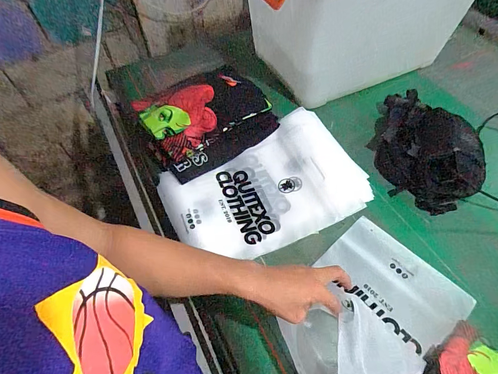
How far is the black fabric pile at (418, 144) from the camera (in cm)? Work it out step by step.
Edges: (374, 125), (481, 188)
Physical size ≈ 30.1 cm
Size in pixels = √((481 − 374)² + (188 − 125)²) = 124 px
Focal length ≈ 300 px
Distance = focal length × physical size / size in pixels = 300 × 30.1 / 124 = 72.8 cm
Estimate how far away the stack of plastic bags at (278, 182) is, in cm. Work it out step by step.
Edges: (176, 233), (347, 153)
Physical size ≈ 40.3 cm
Size in pixels = √((347 − 176)² + (233 − 153)²) = 189 px
Distance = focal length × physical size / size in pixels = 300 × 40.3 / 189 = 64.0 cm
